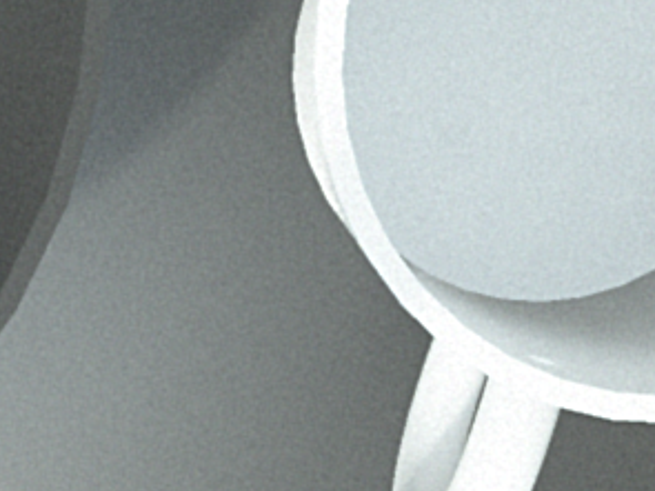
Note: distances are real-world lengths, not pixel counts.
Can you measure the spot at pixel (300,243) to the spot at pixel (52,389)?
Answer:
roughly 51 mm
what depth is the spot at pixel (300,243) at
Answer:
roughly 263 mm
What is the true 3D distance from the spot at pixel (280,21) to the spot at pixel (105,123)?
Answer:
roughly 34 mm
